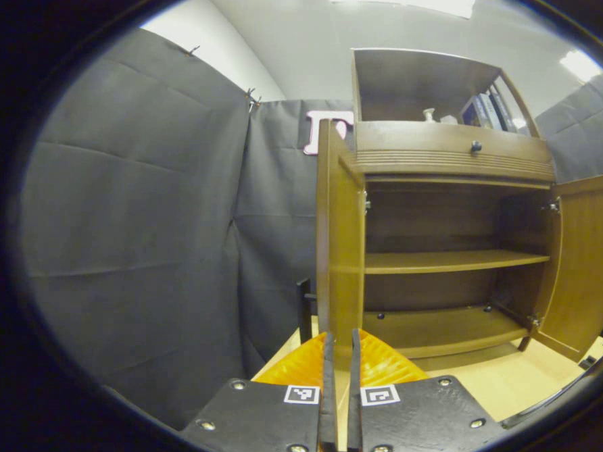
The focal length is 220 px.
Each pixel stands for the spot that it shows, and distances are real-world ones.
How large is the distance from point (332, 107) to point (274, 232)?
895mm

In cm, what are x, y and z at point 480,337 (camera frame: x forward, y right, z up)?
(39.5, 51.2, -39.5)

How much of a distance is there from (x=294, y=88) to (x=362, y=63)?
6.826 feet

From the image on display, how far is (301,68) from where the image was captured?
1.835 m

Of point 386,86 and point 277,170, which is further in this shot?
point 277,170

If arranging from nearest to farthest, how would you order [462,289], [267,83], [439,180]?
[439,180] → [462,289] → [267,83]

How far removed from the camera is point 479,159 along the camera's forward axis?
0.364 m

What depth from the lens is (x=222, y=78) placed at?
0.921m

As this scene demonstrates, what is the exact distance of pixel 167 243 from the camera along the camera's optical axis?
706mm

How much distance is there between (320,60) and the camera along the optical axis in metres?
1.673

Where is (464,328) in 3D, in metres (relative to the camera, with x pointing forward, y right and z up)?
(0.481, 0.510, -0.392)

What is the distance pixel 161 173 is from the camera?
691 mm

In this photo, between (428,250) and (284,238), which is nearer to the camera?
(428,250)

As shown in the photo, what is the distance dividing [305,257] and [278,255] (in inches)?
5.04

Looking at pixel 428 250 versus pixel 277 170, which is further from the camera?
pixel 277 170

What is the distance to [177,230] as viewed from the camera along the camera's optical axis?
754 mm

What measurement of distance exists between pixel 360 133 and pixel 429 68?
481 millimetres

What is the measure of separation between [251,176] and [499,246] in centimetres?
122.8

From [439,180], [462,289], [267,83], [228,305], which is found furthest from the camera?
[267,83]

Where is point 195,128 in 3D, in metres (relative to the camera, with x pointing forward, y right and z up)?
(0.823, -0.511, 0.494)

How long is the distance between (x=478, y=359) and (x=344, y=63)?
2785mm

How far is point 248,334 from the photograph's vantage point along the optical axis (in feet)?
3.311

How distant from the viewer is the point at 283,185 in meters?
1.072
